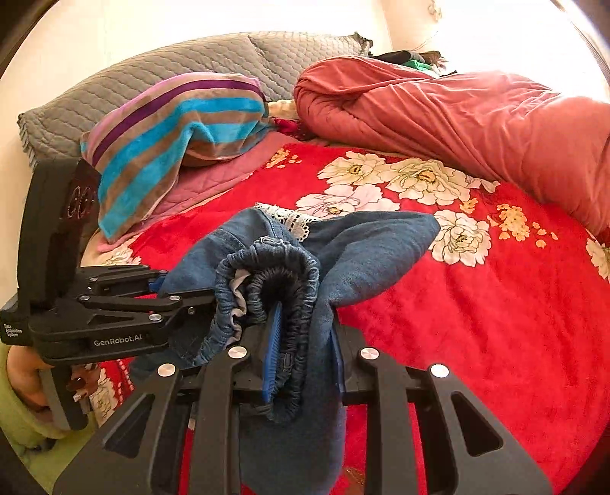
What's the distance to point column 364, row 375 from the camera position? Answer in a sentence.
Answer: Point column 364, row 375 lies at roughly 6.8 centimetres from the camera.
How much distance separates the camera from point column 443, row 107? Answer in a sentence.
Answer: Relative to the camera, point column 443, row 107 sits at a depth of 35.9 centimetres.
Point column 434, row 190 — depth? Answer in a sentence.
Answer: The camera sees point column 434, row 190 at a depth of 34.1 centimetres.
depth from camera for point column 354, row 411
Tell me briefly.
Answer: The depth at point column 354, row 411 is 14.3 centimetres.
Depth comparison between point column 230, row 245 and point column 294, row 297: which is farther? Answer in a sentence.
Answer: Of point column 230, row 245 and point column 294, row 297, the camera is farther from point column 230, row 245.
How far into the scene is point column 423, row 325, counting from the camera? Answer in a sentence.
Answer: The distance from the camera to point column 423, row 325 is 18.9 centimetres.
